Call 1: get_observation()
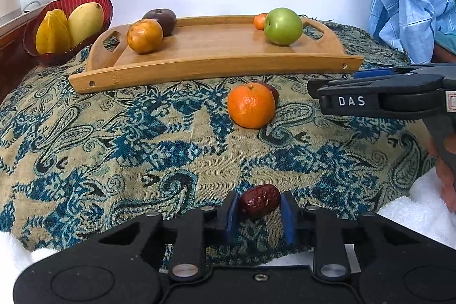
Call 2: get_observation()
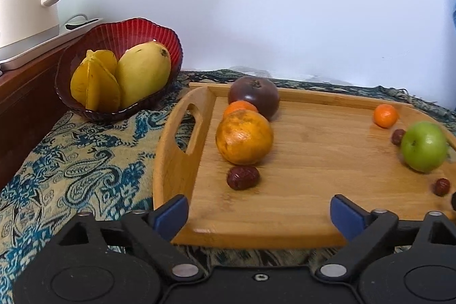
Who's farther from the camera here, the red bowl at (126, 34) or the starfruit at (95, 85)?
the red bowl

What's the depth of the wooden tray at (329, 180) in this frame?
24.1 cm

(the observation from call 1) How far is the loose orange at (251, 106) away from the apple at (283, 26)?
19.2 cm

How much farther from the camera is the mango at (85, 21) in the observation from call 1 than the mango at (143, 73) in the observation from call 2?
4.9 cm

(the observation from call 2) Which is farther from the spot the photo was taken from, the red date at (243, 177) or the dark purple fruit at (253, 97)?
the dark purple fruit

